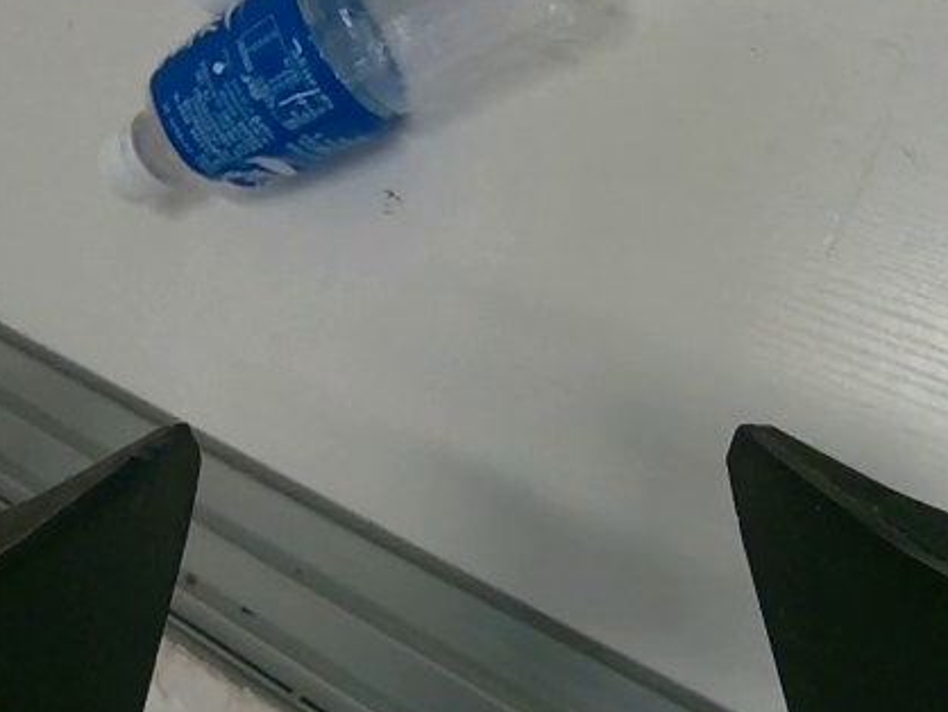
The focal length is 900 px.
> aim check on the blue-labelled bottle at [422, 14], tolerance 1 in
no
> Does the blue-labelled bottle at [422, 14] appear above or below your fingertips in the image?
above
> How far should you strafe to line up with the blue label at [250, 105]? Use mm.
left by 71 mm
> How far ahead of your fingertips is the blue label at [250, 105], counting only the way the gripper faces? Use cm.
17.0 cm
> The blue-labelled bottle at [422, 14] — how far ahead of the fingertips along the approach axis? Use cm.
23.2 cm
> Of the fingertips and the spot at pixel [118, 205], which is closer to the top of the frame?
the spot at pixel [118, 205]
